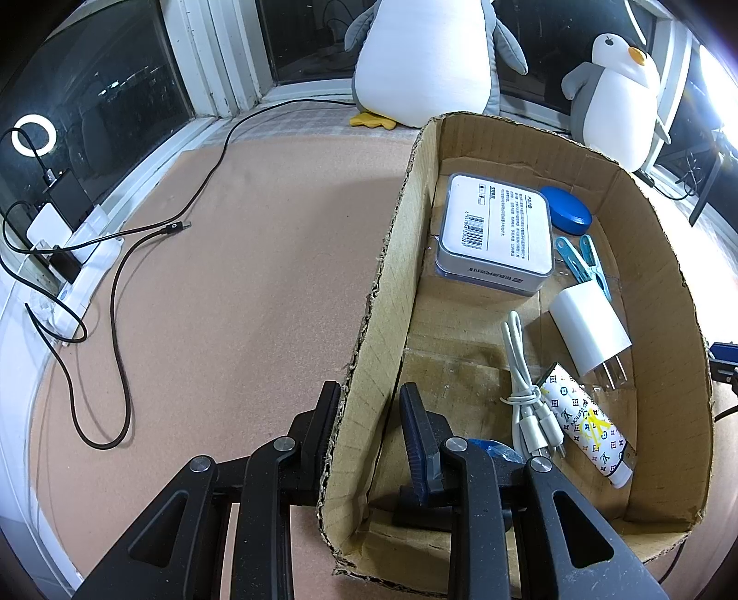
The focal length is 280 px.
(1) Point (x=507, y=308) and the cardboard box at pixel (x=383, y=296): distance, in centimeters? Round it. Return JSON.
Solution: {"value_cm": 9}
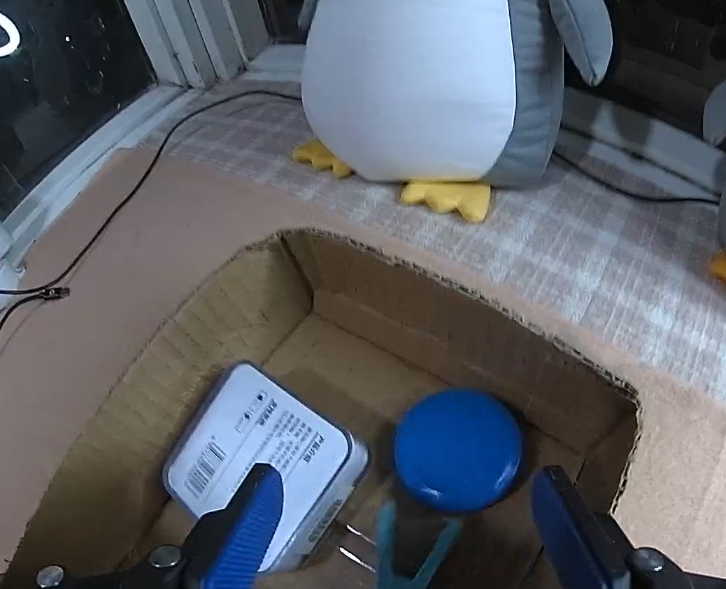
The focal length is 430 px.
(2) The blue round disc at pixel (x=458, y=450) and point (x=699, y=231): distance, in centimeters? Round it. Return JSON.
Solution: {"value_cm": 23}
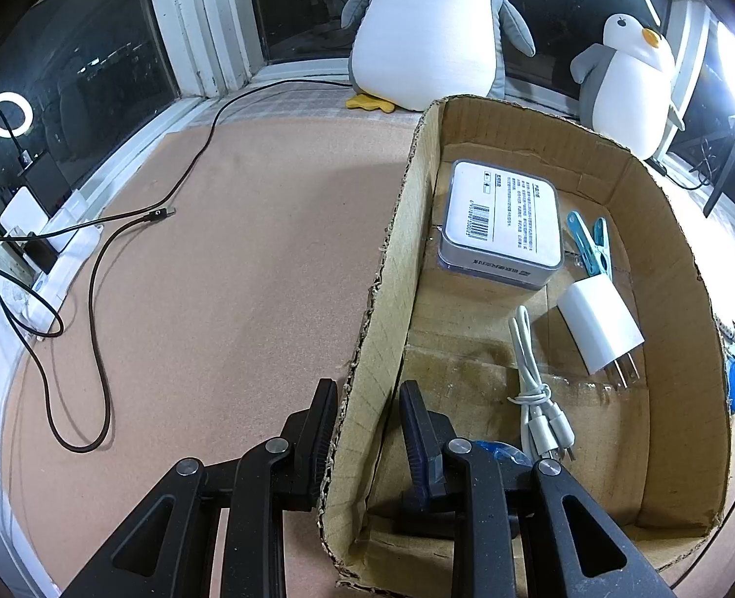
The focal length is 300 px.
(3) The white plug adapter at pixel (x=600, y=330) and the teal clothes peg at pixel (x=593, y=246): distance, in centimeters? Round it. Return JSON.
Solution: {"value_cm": 7}
